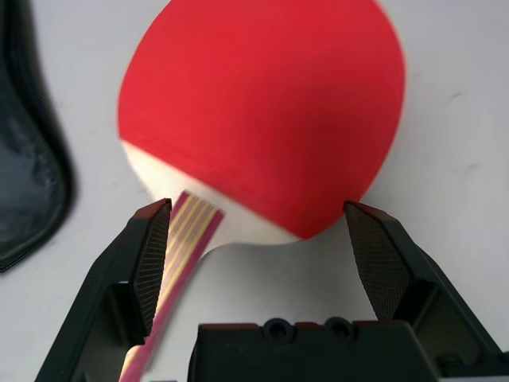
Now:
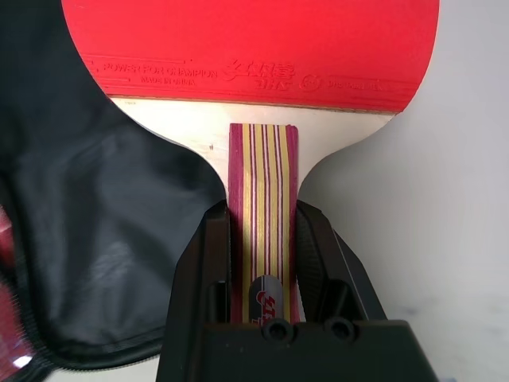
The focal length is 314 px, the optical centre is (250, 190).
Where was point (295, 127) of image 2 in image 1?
moved
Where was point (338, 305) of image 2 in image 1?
on the gripper
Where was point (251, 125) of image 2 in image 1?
moved
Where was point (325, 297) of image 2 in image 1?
on the gripper
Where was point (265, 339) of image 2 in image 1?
on the gripper
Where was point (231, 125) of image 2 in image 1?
moved
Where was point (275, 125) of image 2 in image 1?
moved
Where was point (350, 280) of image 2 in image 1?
on the gripper
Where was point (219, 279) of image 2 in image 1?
on the gripper
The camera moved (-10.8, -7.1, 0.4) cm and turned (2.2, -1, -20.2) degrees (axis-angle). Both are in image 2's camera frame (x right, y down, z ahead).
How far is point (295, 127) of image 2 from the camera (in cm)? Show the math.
Same point in image 1: it moved, so can't triangulate
Depth ~ 12.4 cm
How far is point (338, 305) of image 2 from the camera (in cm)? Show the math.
Same point in image 1: it moves with the camera, so can't triangulate
Depth ~ 9.2 cm
